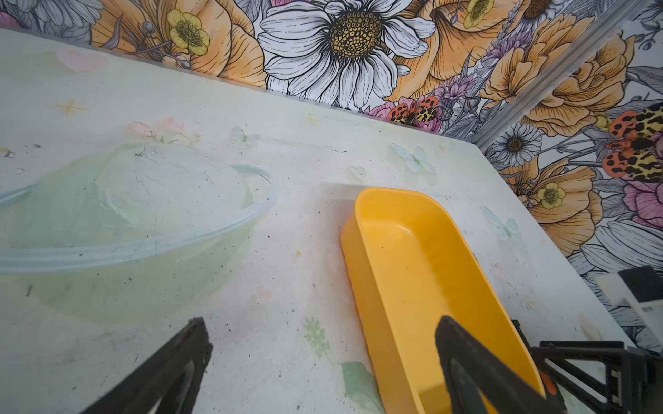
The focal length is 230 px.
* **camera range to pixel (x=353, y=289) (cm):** 27.3
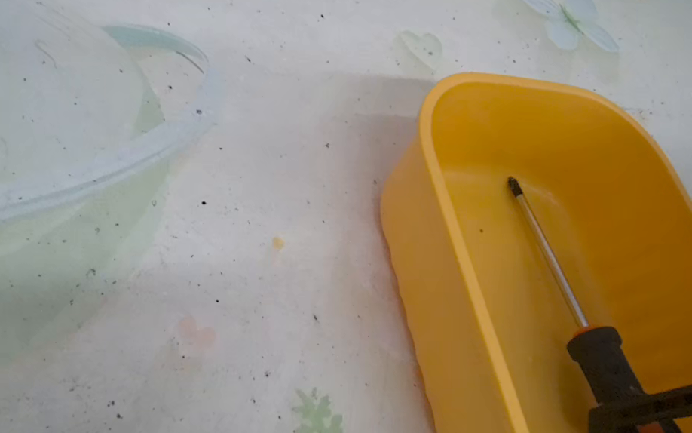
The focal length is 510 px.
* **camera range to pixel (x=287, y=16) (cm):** 33.6
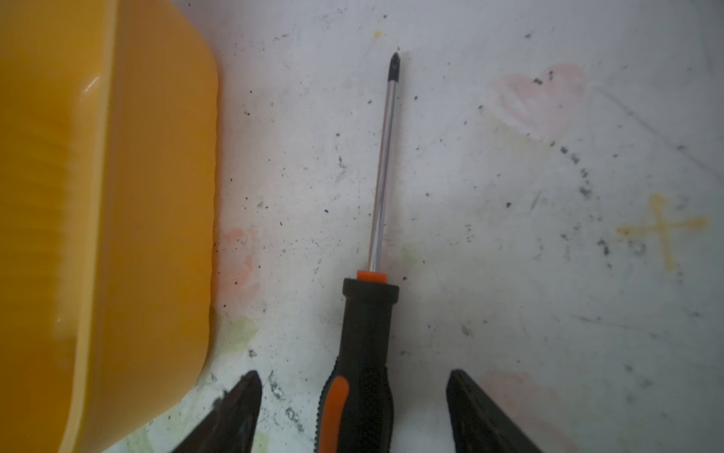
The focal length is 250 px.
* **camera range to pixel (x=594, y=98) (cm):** 10.5
